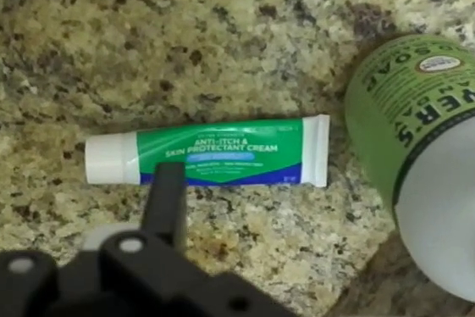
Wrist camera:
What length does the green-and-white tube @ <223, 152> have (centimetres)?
I'd say 11.6 cm.
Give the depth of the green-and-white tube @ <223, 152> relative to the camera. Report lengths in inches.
11.6 in.
